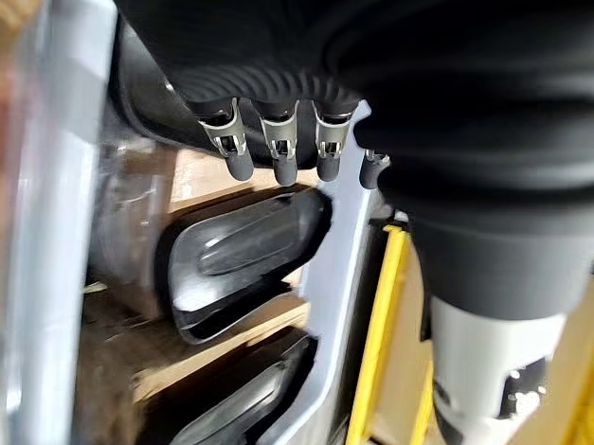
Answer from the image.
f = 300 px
the spot at pixel [459, 336] distance to camera	3.1 inches
depth to the spot at pixel [467, 299]	2.8 inches
distance camera to the spot at pixel [468, 255]	2.6 inches
the spot at pixel [368, 172] camera range	6.7 inches
